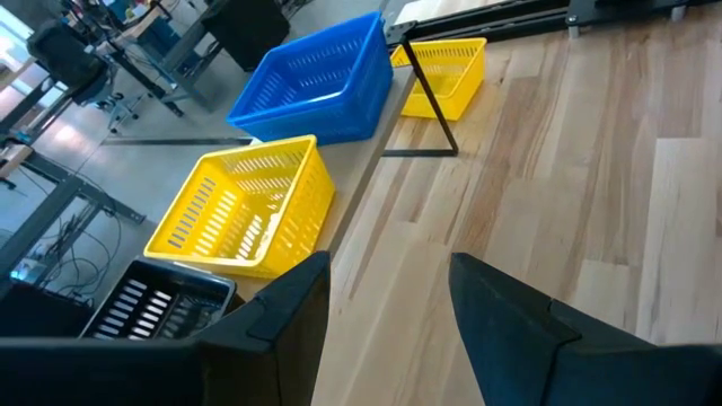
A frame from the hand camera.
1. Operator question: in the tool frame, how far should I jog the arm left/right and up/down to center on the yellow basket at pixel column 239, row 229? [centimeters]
left: 14.3 cm and down: 10.0 cm
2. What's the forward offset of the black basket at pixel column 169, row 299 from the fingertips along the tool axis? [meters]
0.200 m
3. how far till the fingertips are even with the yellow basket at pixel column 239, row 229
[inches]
10.2 in
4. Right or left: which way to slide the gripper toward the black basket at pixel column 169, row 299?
left
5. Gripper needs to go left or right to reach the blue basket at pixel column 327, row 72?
left
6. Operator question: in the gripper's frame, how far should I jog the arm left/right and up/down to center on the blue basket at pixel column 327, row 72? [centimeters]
left: 5.2 cm and up: 5.7 cm
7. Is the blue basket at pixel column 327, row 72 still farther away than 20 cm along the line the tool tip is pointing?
yes
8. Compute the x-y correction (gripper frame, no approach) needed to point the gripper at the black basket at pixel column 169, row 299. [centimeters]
left: 19.8 cm and down: 14.8 cm
